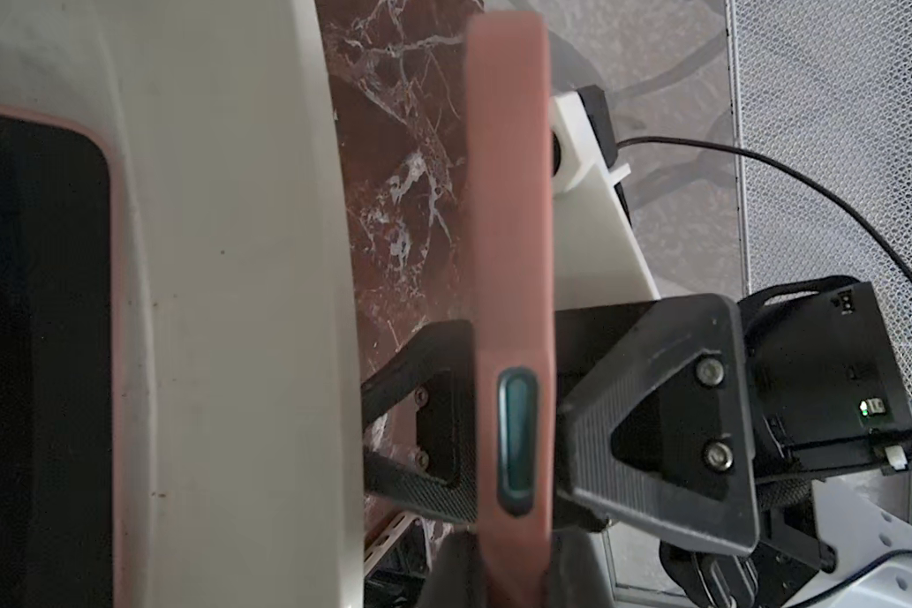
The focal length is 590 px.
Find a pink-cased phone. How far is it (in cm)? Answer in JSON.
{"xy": [506, 36], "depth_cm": 7.1}
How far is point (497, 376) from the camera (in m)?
0.08
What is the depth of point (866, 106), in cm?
52.3
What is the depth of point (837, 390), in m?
0.23
